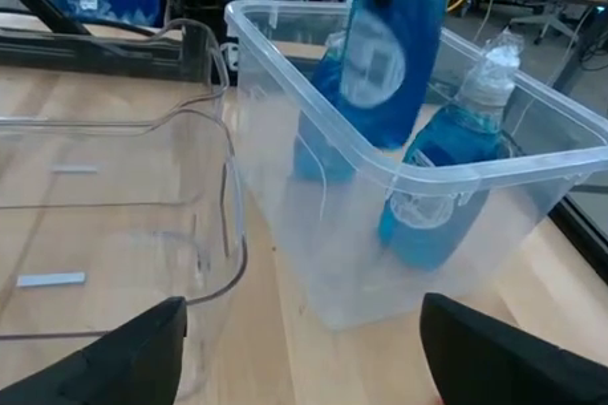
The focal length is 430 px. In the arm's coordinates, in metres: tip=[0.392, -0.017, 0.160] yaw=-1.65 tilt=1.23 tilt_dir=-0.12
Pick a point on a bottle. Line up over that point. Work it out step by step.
Bottle: pixel (381, 64)
Spot straight below the gripper: below the picture
Error right in the picture ~ 0.078 m
Error up in the picture ~ 0.241 m
Picture right, in the arm's axes = (cos(yaw), sin(yaw)) = (cos(-1.65), sin(-1.65)) = (-0.079, -0.997)
Picture up, in the arm's axes = (-sin(yaw), cos(yaw)) = (0.997, -0.079)
Move = error right * picture right + error up * picture up = 0.078 * (-0.079, -0.997) + 0.241 * (0.997, -0.079) = (0.234, -0.097) m
Goal = tip + move = (0.392, -0.017) + (0.234, -0.097) = (0.626, -0.114) m
Length of the move = sqrt(0.234**2 + (-0.097)**2) = 0.253 m
Lined up already (within 0.02 m)? 0.253 >= 0.02, so no
